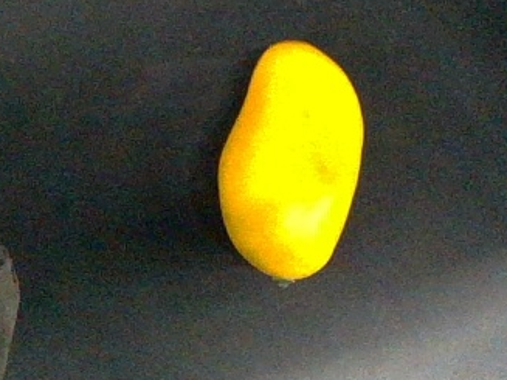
**Is the gripper lined up with the mango at pixel (x=290, y=157) to within 2 in?**
No.

**The mango at pixel (x=290, y=157) — how far ahead of the fingertips along the approach axis? Reply in plain English.**
Roughly 5.9 in ahead of the tips.

